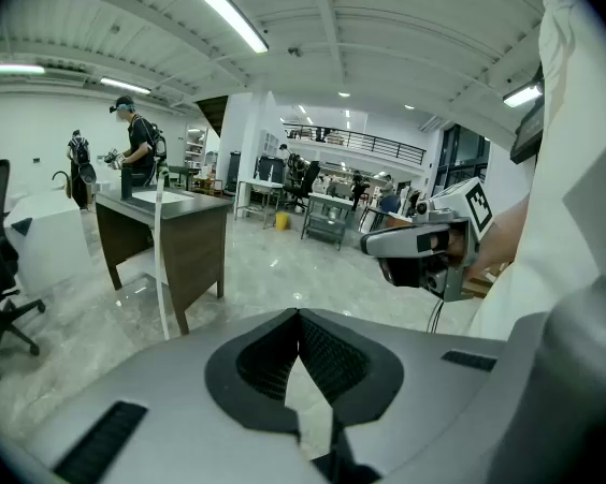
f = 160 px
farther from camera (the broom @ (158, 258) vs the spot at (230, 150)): The spot at (230, 150)
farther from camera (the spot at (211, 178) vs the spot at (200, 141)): The spot at (200, 141)
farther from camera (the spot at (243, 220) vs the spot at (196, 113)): The spot at (196, 113)
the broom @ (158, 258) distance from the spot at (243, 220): 2.58 m
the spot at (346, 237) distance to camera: 3.01 m
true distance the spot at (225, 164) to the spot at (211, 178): 0.49 m
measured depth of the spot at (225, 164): 3.17 m
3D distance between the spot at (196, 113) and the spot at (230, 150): 2.61 m
